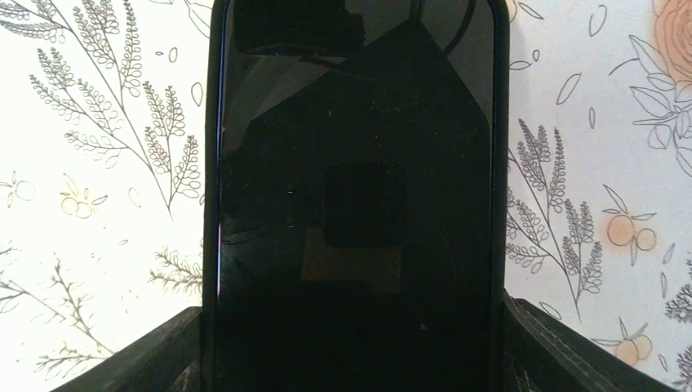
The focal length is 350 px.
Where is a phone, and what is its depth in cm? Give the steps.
Location: (359, 85)
Edges: (206, 193), (505, 197)
Size in the image = sqrt((505 - 206)^2 + (197 - 193)^2) = 299 px
True size ≈ 7.5 cm
Distance from the camera = focal length * true size / size in the image = 350 * 7.5 / 299 = 8.8 cm
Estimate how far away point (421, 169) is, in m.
0.087
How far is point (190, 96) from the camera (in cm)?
10.6
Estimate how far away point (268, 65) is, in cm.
8.7
